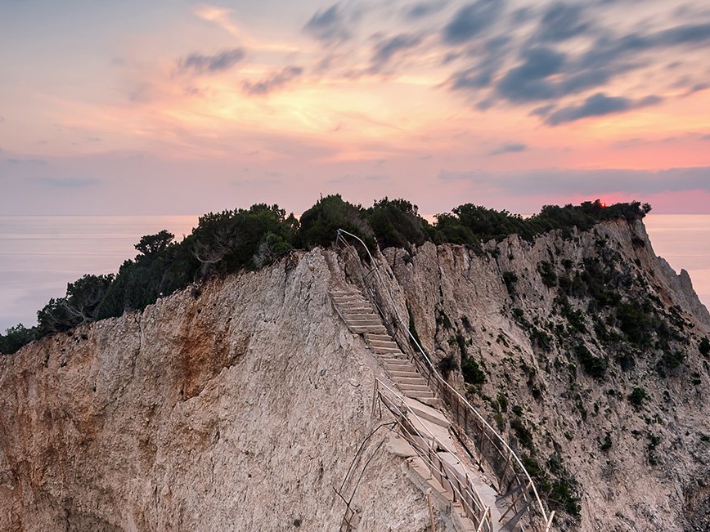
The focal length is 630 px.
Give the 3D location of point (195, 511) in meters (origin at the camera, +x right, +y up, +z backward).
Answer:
(-4.57, -7.05, -16.83)

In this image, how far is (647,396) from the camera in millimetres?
27912

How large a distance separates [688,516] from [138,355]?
2201cm

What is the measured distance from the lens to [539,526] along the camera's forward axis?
11424 mm

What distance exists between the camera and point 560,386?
2498 cm

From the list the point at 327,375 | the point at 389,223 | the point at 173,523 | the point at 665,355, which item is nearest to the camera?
the point at 327,375

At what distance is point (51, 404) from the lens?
20.0 metres

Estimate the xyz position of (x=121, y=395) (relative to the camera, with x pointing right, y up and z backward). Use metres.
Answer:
(-7.57, -4.22, -19.35)

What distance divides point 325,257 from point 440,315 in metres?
6.81

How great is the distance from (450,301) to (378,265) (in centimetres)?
513

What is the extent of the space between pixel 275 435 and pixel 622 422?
16.8 m

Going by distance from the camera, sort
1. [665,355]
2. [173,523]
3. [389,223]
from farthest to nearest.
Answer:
[665,355] → [389,223] → [173,523]

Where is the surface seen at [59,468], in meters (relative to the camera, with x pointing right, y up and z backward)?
(-10.35, -7.10, -20.38)

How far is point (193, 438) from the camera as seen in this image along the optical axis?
1781 centimetres

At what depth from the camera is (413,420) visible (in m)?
12.7

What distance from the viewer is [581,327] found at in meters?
28.9

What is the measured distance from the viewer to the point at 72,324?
2111cm

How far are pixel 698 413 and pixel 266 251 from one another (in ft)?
73.0

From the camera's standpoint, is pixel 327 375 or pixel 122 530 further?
pixel 122 530

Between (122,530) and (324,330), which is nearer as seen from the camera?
(324,330)

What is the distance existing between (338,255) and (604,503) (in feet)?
44.1

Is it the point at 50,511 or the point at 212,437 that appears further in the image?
the point at 50,511

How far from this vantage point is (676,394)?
95.5 feet
